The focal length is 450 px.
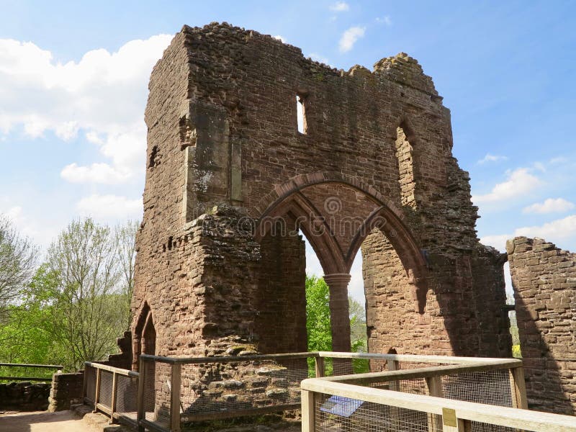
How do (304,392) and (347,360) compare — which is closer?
(304,392)

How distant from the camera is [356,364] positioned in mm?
19703

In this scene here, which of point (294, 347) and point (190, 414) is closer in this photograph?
point (190, 414)

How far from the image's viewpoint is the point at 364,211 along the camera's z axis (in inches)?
480

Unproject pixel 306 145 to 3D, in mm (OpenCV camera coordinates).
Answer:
(426, -1644, 10492)

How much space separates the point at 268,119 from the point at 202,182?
2384 mm

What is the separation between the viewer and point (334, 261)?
1155 centimetres

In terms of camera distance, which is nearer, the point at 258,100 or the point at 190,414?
the point at 190,414

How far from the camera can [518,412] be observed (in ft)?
5.63

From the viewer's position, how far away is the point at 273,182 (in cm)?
980

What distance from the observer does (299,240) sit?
14031 millimetres

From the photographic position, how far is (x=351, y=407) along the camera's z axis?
2.90 metres

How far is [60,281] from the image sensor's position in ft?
66.7

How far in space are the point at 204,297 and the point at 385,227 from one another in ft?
19.4

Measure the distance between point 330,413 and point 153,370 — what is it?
748cm

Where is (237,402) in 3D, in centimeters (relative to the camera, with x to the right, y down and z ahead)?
(-61, 226, 549)

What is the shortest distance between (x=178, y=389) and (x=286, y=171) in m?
6.14

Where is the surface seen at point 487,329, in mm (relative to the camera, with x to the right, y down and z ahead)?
(5105, 2898, 11562)

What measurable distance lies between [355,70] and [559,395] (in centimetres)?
869

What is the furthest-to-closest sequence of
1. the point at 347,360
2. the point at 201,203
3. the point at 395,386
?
1. the point at 201,203
2. the point at 347,360
3. the point at 395,386

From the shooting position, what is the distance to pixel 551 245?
8938 millimetres

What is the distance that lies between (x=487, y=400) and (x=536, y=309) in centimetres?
527

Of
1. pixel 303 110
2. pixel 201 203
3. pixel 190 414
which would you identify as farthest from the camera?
pixel 303 110
